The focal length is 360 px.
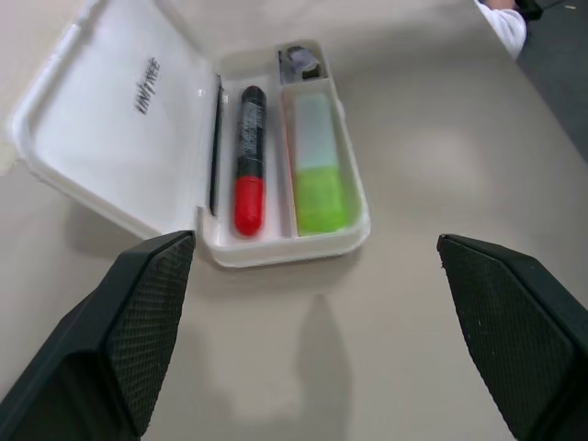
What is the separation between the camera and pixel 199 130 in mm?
224

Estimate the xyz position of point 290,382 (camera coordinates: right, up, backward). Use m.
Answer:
(-0.001, -0.068, -0.153)

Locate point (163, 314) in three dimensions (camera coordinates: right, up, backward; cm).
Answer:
(-2.8, -2.0, -7.9)

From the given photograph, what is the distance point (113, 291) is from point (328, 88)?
212mm

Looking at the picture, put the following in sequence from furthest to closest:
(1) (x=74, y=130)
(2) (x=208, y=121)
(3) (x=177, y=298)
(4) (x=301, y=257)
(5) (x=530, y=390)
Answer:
(2) (x=208, y=121)
(4) (x=301, y=257)
(1) (x=74, y=130)
(3) (x=177, y=298)
(5) (x=530, y=390)

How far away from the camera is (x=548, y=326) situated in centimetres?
6.1

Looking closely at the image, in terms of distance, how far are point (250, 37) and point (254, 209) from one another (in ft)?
0.72

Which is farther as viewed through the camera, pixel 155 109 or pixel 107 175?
pixel 155 109

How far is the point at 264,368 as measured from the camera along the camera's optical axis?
15.8cm

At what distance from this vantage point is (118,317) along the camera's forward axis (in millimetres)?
61

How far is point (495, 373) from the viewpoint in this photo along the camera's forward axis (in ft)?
0.25

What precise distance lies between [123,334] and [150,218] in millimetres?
104

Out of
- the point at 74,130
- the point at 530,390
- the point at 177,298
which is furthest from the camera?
the point at 74,130

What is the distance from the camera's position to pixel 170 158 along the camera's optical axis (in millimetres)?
189

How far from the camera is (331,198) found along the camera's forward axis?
185 millimetres

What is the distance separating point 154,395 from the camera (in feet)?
0.24

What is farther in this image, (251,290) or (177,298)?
(251,290)

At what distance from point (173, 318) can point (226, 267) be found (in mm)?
107

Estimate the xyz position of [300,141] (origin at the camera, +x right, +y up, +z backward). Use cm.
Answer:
(0.4, 4.8, -21.7)

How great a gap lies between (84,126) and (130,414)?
0.12 m

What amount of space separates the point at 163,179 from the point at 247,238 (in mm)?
52

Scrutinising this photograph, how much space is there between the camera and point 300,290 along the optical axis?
0.18 m
